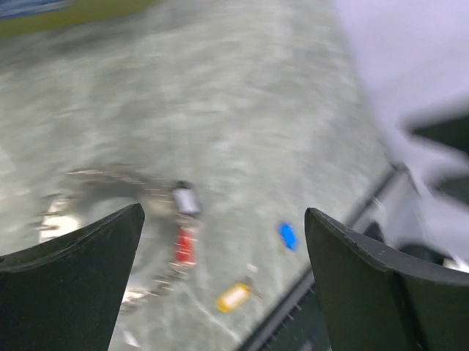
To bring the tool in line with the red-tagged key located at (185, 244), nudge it left.
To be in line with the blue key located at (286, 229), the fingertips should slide 0.086 m to the right.
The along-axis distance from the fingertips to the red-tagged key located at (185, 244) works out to 0.081 m.
